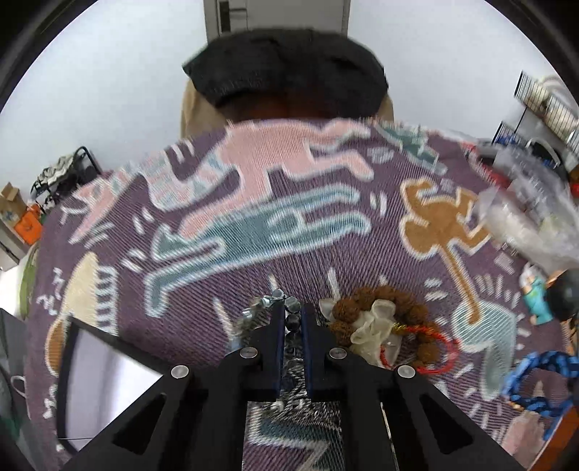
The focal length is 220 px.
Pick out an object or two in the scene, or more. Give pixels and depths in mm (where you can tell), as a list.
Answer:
- dark bead strand (292, 308)
- patterned cloth (253, 225): 206 mm
- bench cloth (224, 290): 173 mm

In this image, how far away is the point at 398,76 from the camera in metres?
0.756

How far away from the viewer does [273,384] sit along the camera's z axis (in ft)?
0.221

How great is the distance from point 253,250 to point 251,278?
1.05 inches

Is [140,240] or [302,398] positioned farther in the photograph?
[140,240]

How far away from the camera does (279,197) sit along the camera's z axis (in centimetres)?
22.6

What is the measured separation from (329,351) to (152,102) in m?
1.537

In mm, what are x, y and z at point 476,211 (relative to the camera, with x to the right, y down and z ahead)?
(247, -54, 219)

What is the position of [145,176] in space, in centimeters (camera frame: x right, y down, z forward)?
(-19.4, -9.9, 23.8)

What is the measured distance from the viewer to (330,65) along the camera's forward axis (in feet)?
1.175

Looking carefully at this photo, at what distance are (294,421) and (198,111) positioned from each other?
499 millimetres

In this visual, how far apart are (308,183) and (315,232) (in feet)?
0.222

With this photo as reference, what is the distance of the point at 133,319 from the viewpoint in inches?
6.07

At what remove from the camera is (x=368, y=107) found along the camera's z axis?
40.5 centimetres

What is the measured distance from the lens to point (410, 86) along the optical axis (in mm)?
718

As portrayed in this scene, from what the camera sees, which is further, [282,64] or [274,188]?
[282,64]

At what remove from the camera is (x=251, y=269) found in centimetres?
18.3
